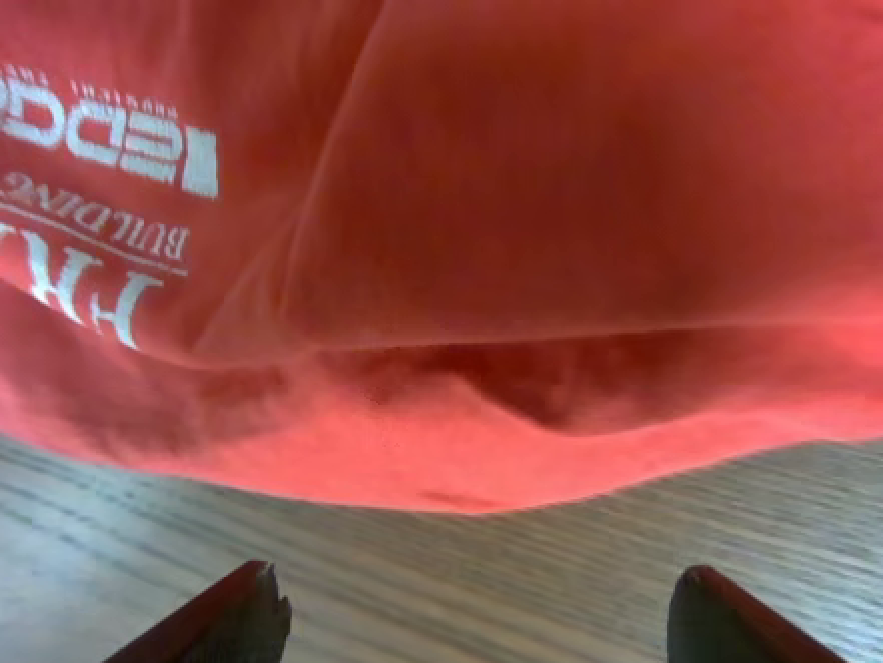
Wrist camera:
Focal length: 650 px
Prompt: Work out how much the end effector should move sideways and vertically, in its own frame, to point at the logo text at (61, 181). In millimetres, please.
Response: 100 to the left, 46 up

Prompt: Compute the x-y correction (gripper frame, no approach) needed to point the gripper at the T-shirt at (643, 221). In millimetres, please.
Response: 26 to the right, 49 up

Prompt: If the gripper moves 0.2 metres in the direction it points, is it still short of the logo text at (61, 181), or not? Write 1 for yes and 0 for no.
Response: 0

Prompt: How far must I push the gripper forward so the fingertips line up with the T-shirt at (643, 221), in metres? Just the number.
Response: 0.029

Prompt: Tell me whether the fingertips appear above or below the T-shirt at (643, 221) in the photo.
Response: below

